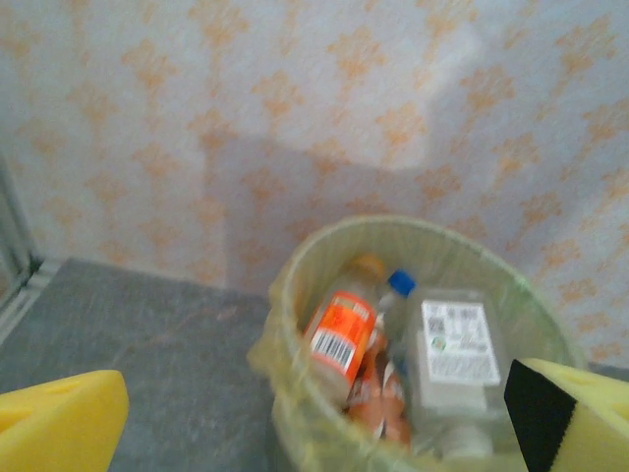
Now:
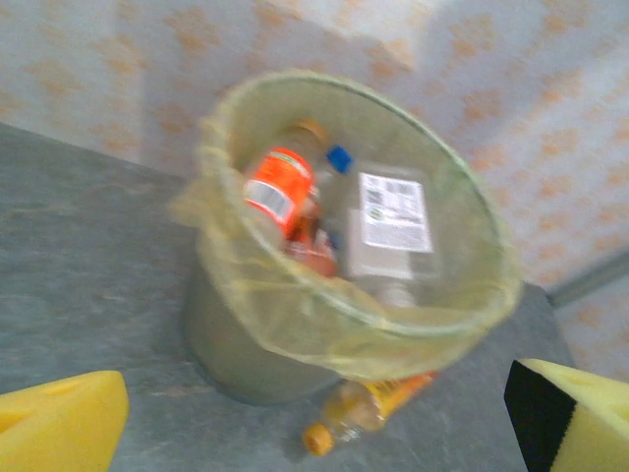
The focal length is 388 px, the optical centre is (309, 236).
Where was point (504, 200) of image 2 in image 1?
[592, 290]
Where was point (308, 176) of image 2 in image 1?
[367, 316]
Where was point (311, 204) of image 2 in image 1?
[375, 336]
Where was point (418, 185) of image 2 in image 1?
[480, 308]
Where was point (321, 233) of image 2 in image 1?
[388, 366]
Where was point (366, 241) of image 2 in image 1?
[431, 378]
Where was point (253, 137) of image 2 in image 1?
[317, 282]
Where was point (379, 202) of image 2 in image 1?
[442, 331]
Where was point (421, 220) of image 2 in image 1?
[486, 348]
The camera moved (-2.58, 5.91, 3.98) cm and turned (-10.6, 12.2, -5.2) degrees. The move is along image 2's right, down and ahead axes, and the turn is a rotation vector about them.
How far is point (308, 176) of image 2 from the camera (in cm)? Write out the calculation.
Match in image 1: (367, 316)
Lens distortion: small
With the camera's turn undone = (367, 316) rotated by (10.6, -12.2, 5.2) degrees = (279, 244)
Disparity in y = 244 - 176 = 68 px
Pixels from centre = 244 - 236 = 8 px
Depth = (focal length · move down - pixels from centre · move ahead) / disparity = (388 · 5.91 - 8 · 3.98) / 68 = (2293.08 - 31.84) / 68 = 2261.24 / 68 = 33.3 cm
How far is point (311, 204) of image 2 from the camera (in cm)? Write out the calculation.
Match in image 1: (375, 336)
Lens distortion: small
With the camera's turn undone = (375, 336) rotated by (10.6, -12.2, 5.2) degrees = (285, 263)
Disparity in y = 263 - 204 = 59 px
Pixels from centre = 263 - 236 = 27 px
Depth = (focal length · move down - pixels from centre · move ahead) / disparity = (388 · 5.91 - 27 · 3.98) / 59 = (2293.08 - 107.46) / 59 = 2185.62 / 59 = 37.0 cm
